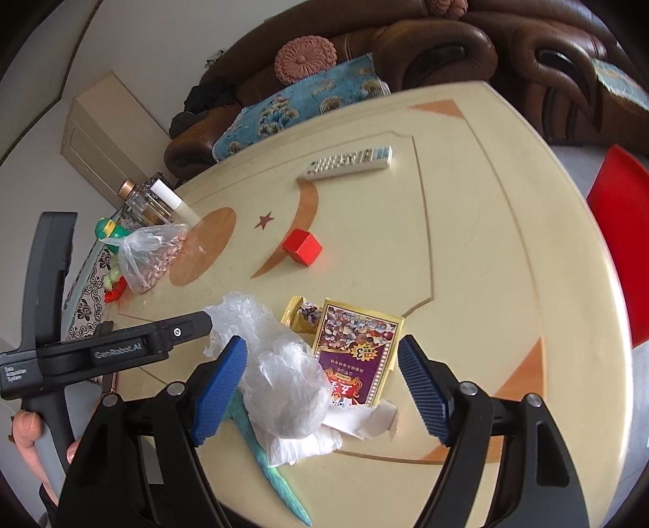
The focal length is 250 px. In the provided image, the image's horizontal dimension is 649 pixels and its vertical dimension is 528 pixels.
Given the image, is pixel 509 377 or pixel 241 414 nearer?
pixel 509 377

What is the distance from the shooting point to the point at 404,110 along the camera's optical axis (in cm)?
39.6

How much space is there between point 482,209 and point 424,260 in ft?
0.303

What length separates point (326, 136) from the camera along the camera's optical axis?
461mm

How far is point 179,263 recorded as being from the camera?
1.556ft

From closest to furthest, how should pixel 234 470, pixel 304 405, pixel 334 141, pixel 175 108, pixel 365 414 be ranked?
pixel 304 405
pixel 365 414
pixel 234 470
pixel 334 141
pixel 175 108

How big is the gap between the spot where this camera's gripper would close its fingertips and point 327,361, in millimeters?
52

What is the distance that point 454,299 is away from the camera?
0.638 feet

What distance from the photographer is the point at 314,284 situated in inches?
10.81

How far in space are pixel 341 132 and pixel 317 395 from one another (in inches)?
18.60

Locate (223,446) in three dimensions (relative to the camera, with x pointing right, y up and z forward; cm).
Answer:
(-10.9, -19.2, 21.3)

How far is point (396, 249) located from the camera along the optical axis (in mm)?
248

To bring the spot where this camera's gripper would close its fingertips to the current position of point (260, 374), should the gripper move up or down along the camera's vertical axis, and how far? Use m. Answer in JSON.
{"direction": "down", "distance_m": 0.035}

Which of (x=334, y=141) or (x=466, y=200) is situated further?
(x=334, y=141)

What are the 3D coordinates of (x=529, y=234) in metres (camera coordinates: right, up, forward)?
(0.206, 0.039, 0.181)

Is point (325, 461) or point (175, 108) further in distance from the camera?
point (175, 108)

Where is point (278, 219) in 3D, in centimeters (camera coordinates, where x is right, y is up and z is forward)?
(-6.7, 8.5, 37.5)

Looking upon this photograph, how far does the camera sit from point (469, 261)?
0.203 metres

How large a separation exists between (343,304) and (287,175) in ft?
1.115

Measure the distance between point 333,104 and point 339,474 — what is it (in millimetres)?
1051

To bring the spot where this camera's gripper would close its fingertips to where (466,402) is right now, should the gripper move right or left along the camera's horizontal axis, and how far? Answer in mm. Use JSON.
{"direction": "right", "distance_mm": 47}

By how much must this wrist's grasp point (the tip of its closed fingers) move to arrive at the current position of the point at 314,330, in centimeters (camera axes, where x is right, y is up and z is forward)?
(-0.8, -1.3, 9.0)

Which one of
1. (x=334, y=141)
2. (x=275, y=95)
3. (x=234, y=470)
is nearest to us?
(x=234, y=470)

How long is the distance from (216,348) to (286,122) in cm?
101.9

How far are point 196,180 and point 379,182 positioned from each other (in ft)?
2.388

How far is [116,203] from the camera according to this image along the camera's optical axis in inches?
93.26

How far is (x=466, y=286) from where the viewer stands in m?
0.194
